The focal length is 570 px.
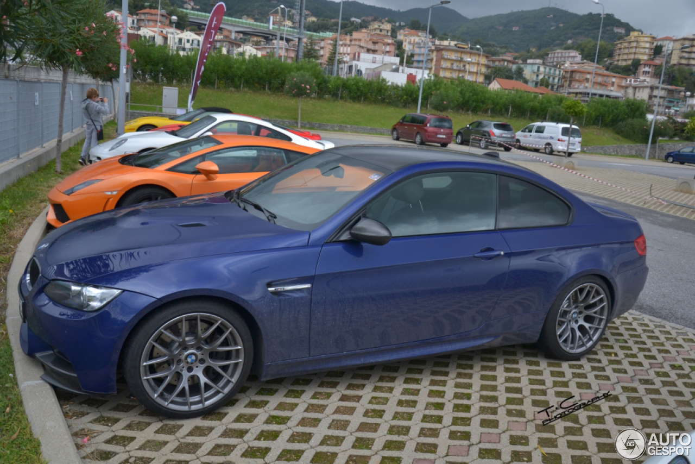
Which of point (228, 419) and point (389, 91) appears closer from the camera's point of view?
point (228, 419)

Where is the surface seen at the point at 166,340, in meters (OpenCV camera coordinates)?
(-1.02, 0.62, 3.24)

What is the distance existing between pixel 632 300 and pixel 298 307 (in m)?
3.05

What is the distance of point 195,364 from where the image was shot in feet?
10.9

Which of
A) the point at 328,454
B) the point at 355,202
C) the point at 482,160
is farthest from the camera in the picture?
the point at 482,160

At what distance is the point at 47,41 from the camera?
8211 mm

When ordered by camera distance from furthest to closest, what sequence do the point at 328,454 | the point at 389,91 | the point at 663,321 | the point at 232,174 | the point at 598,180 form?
the point at 389,91 > the point at 598,180 > the point at 232,174 > the point at 663,321 > the point at 328,454

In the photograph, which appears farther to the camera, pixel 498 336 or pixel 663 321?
pixel 663 321

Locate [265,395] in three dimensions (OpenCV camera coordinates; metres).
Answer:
(-0.53, 1.06, 3.71)

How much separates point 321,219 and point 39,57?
943 cm

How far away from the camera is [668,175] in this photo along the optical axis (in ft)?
86.6

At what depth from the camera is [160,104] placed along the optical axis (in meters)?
38.6

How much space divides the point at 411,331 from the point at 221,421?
4.39ft

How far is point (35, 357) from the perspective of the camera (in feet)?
11.0

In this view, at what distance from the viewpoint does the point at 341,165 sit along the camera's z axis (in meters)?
4.31

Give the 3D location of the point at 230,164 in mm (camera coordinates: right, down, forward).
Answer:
(-1544, -892, 7543)

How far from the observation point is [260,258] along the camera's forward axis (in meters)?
3.38

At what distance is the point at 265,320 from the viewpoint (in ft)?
11.0

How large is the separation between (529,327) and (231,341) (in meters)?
2.26

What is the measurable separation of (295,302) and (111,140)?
27.8 feet

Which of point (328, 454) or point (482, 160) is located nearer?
point (328, 454)

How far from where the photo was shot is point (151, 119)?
18.3 metres

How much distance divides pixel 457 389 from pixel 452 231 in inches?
43.7
